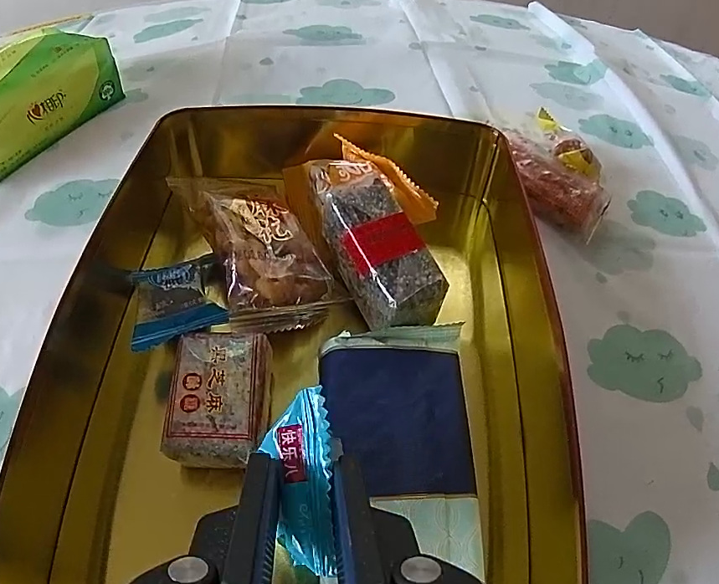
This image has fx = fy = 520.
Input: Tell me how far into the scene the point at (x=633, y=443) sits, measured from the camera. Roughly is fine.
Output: 8 inches
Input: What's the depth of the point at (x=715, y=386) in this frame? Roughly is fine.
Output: 9 inches
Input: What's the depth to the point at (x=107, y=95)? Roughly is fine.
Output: 13 inches
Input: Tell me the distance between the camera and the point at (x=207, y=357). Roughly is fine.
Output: 7 inches
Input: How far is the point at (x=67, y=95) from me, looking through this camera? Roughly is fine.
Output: 12 inches
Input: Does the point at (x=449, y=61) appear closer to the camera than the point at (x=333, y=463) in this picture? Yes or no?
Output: no
